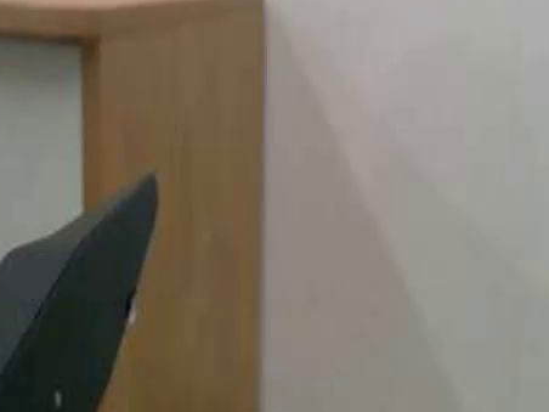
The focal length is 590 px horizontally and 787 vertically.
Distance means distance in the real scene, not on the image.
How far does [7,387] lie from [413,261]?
1.982ft

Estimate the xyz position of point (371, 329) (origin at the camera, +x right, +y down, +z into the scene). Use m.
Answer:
(0.112, 0.106, 0.687)

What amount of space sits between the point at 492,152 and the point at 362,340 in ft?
0.724

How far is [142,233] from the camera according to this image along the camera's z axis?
127mm

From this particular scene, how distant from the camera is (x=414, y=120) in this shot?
0.622 metres

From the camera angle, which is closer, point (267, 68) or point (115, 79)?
point (115, 79)

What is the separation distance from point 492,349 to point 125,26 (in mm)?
482

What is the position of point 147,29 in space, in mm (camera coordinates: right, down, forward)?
(-82, -87, 396)

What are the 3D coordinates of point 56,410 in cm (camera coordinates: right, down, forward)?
(-3.2, 2.2, 9.4)

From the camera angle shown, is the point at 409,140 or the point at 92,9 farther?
the point at 409,140

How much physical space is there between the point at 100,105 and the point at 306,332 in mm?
410

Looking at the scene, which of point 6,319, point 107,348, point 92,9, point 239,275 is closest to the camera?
point 6,319

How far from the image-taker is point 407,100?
620mm

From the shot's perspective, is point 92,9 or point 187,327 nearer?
point 92,9

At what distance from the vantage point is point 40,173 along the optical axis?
37.2 centimetres

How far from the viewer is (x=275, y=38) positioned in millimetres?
647

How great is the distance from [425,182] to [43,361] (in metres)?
0.578

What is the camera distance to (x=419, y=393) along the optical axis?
2.253 feet

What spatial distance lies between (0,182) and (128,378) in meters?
0.124

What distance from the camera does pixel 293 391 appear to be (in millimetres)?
730

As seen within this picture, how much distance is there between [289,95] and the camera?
0.655 metres

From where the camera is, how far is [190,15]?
0.456 metres

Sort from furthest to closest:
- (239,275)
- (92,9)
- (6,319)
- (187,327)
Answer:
(239,275)
(187,327)
(92,9)
(6,319)
